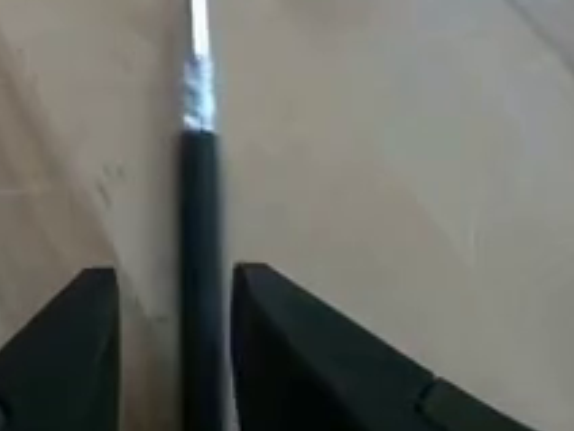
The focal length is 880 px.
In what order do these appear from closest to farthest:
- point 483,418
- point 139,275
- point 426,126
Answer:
point 483,418, point 139,275, point 426,126

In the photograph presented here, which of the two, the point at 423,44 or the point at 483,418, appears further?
the point at 423,44

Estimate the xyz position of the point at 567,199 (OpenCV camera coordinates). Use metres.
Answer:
(0.042, -0.003, 0.148)

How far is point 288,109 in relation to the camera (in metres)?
0.145

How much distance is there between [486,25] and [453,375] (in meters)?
0.064

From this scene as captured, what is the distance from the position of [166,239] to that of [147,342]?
16 mm

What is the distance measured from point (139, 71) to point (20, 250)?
3.7 centimetres

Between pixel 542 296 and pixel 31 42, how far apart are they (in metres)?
0.088

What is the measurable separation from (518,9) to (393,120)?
35mm

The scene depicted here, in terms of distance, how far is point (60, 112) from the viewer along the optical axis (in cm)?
13.6

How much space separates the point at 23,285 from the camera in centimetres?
12.2

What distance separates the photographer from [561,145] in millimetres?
153

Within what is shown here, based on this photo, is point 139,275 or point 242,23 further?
point 242,23

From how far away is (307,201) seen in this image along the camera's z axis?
0.139m

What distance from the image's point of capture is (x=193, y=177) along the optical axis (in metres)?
0.131

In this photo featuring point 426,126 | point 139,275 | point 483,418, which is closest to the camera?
point 483,418

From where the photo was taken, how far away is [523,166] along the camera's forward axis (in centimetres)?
15.0

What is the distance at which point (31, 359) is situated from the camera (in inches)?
3.02

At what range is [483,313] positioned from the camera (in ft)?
0.448

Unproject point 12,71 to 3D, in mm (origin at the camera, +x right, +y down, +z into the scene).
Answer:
(-44, -23, 137)

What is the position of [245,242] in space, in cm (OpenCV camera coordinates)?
(-0.7, 0.4, 13.3)

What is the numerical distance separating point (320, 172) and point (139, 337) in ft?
0.130
